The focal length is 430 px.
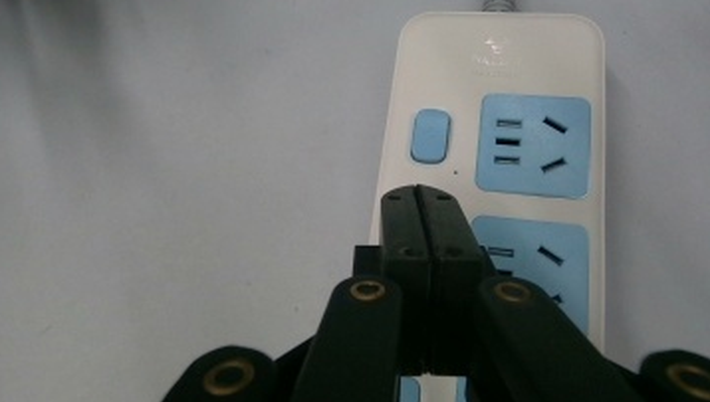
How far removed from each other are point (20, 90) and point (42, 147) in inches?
1.56

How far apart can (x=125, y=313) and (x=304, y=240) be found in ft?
0.263

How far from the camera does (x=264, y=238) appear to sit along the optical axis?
0.176 m

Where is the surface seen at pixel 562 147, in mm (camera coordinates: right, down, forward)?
(65, -17, 132)

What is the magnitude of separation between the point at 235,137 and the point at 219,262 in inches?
2.15

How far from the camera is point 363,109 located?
0.597ft

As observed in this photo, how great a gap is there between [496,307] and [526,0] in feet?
0.532

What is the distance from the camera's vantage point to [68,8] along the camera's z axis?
23.3 centimetres

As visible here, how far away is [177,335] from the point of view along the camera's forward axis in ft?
0.570

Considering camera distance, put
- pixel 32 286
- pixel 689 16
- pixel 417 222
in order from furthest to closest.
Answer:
pixel 32 286
pixel 689 16
pixel 417 222

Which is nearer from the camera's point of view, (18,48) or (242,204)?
(242,204)

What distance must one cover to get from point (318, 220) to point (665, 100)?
5.56 inches

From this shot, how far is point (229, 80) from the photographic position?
200 mm

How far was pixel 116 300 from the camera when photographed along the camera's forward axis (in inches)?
7.22

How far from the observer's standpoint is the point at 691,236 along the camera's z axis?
0.145 meters

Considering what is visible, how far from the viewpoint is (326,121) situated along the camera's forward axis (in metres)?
0.184

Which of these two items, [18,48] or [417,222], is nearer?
[417,222]

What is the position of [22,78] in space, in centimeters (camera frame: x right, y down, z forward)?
(-17.2, -6.4, 22.6)

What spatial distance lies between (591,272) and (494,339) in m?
0.077

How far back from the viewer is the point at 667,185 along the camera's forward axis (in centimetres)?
15.0

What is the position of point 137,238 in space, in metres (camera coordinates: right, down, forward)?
(-0.093, 0.016, 0.189)

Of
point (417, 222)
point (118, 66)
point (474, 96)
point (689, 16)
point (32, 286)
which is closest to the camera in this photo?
point (417, 222)

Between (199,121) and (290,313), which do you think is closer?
(290,313)
